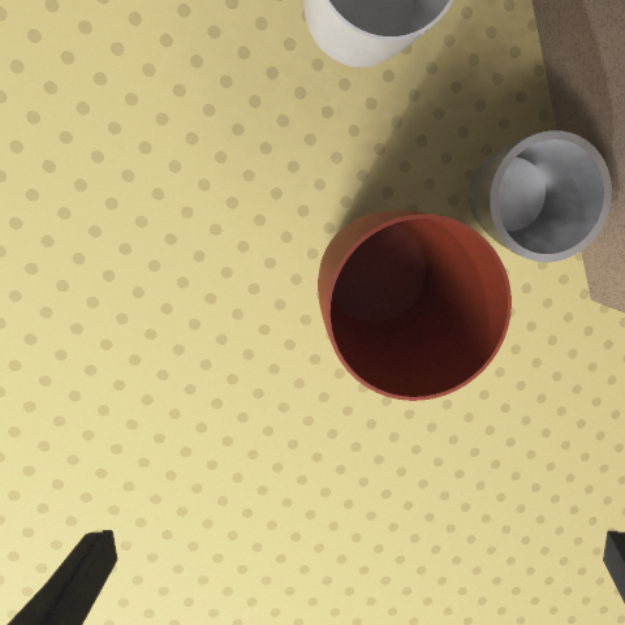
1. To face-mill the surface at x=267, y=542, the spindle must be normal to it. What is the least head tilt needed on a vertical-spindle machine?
0°
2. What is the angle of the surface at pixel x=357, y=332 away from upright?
8°
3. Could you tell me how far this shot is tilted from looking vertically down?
13°
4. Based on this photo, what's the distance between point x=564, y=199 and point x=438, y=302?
7 cm
